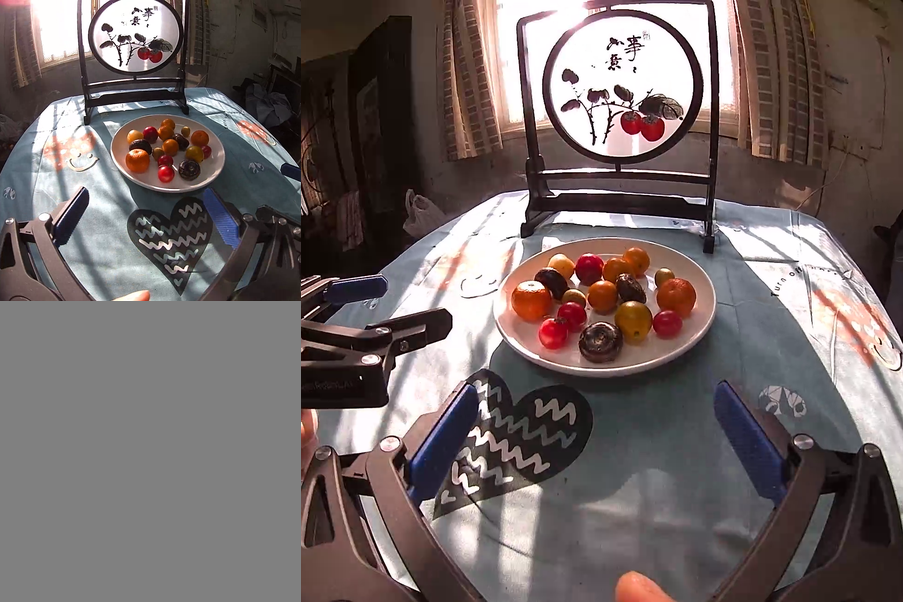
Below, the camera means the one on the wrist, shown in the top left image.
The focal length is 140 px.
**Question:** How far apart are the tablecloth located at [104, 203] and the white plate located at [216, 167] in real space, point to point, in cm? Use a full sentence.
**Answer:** Measured point to point, the tablecloth located at [104, 203] and the white plate located at [216, 167] are 23.3 centimetres apart.

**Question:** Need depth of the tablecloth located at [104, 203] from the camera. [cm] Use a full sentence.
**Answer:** Looking through the camera, the tablecloth located at [104, 203] is about 23.3 centimetres away.

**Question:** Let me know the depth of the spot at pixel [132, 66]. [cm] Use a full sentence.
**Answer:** In camera coordinates, the spot at pixel [132, 66] has a depth of 40.8 centimetres.

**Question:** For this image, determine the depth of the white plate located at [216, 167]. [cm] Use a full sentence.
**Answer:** The range from the camera to the white plate located at [216, 167] is 27.6 centimetres.

